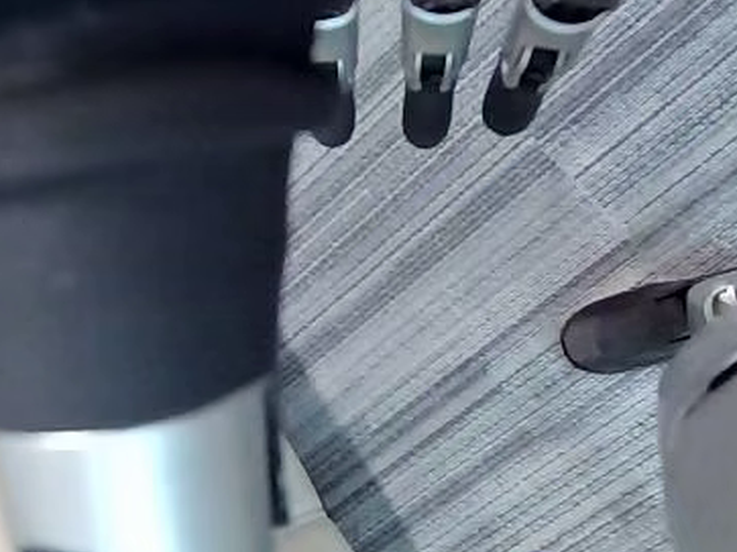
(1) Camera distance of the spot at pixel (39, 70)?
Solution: 1.8 inches
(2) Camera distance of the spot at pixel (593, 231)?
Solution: 23.4 inches
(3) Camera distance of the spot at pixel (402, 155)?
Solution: 26.5 inches
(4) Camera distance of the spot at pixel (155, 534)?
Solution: 2.3 inches
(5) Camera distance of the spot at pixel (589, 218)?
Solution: 23.6 inches
